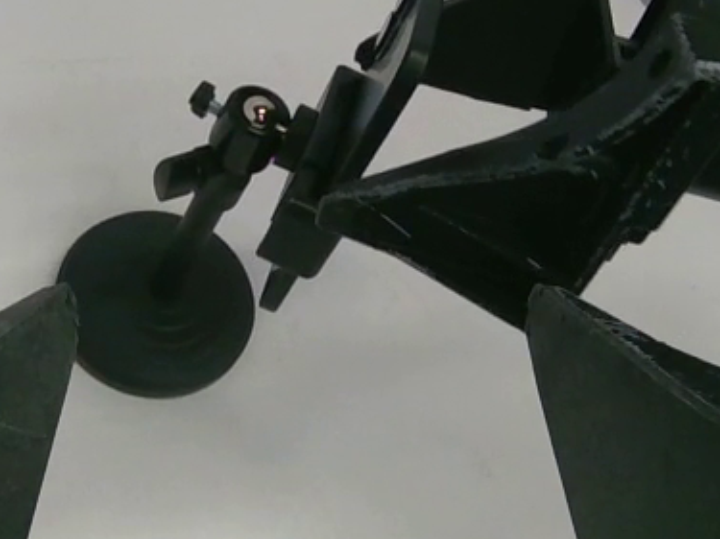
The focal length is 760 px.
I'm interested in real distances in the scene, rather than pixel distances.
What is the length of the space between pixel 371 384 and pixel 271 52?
0.267m

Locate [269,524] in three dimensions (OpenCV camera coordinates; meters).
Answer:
(-0.047, 0.131, 0.394)

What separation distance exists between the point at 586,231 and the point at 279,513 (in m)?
0.258

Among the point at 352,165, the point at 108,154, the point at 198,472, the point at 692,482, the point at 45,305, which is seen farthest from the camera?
the point at 108,154

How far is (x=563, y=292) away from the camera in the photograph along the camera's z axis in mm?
140

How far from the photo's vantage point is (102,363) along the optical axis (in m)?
0.387

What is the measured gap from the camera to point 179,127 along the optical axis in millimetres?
493

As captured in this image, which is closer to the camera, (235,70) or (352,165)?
(352,165)

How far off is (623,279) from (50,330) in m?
0.538

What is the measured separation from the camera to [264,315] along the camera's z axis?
0.452 metres

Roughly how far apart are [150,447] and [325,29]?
1.213 ft

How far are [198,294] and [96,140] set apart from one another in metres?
0.126

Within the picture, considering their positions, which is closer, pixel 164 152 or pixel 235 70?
pixel 164 152

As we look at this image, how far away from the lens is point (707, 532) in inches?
3.43

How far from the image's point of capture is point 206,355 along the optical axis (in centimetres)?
41.2

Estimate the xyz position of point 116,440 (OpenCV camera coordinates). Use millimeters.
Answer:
(-124, 86, 380)

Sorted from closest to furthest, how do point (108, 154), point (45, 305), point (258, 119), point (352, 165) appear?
point (45, 305)
point (352, 165)
point (258, 119)
point (108, 154)

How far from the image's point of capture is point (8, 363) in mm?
113

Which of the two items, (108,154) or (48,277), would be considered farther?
(108,154)

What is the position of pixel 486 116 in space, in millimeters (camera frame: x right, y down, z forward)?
(106, -129, 634)

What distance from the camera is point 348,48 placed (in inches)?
23.80

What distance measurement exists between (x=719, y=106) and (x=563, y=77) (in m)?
0.132

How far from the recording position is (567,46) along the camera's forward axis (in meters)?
0.283
